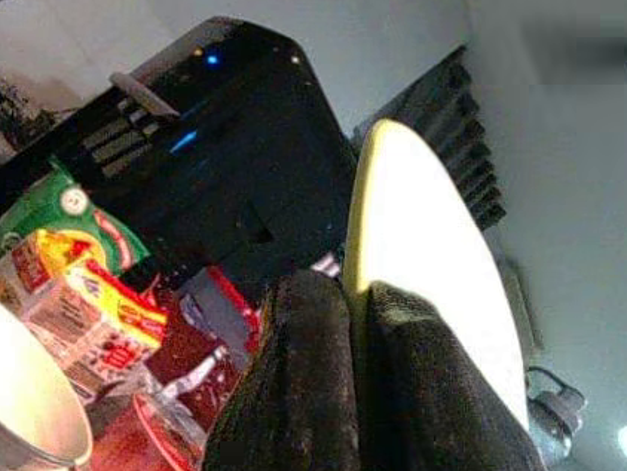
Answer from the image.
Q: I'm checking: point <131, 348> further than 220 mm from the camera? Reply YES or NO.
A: YES.
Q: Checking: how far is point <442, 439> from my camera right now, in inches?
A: 2.4 in.
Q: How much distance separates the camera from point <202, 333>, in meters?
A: 0.628 m.
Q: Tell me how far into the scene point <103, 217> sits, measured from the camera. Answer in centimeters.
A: 57.6 cm.
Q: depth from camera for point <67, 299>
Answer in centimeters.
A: 48.1 cm.
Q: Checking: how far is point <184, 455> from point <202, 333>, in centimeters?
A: 13.1 cm.
